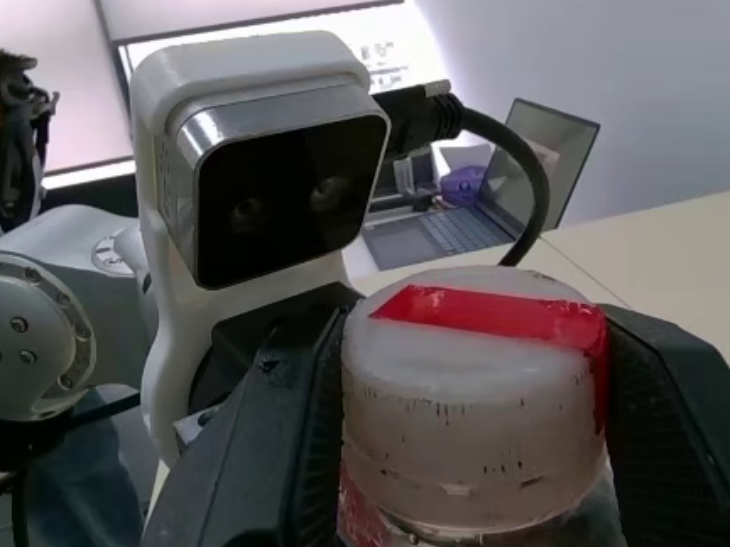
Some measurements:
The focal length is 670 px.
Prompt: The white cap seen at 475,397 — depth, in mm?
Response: 81

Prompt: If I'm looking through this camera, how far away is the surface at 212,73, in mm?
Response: 124

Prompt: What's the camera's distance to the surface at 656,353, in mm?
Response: 75

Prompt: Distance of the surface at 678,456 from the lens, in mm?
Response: 68

